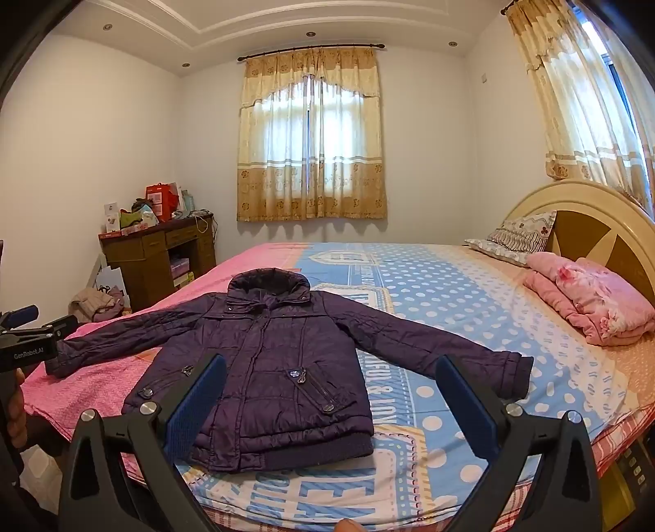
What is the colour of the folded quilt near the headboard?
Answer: Pink
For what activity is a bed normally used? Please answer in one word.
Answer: Sleeping
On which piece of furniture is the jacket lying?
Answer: The jacket is lying on the bed.
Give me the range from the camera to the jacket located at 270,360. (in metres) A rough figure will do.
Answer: 0.5 m
